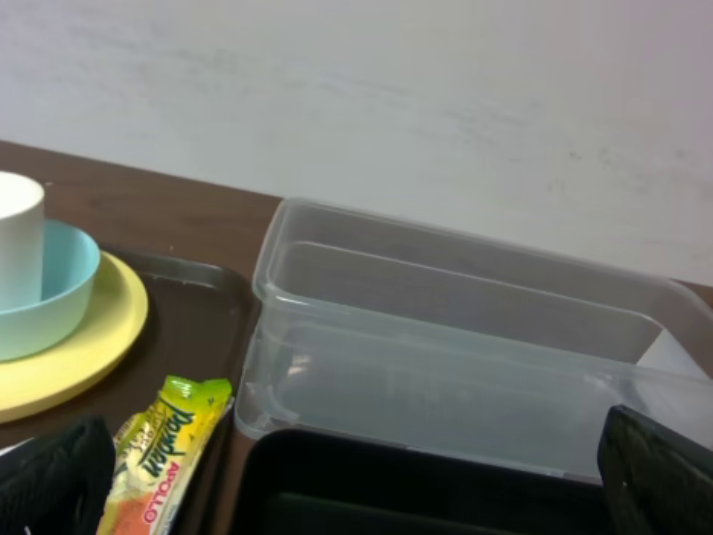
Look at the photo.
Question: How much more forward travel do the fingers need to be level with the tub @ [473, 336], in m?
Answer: Roughly 0.147 meters

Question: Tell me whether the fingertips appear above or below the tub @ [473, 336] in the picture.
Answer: Below

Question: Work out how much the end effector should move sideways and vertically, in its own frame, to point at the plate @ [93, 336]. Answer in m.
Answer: Left 0.169 meters, down 0.102 meters

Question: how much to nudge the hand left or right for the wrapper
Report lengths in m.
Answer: Left 0.092 meters

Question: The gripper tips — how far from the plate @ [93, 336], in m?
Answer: Roughly 0.285 meters

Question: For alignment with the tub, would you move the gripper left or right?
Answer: Right

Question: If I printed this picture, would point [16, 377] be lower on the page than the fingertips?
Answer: No

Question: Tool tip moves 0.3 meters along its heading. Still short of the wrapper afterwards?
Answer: No

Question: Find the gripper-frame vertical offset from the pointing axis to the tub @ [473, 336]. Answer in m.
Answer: Down 0.064 meters

